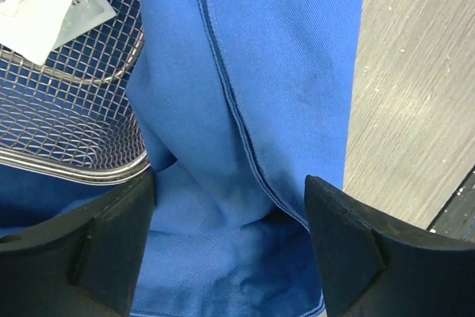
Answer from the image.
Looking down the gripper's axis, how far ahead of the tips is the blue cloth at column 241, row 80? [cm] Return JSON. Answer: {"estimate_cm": 1.3}
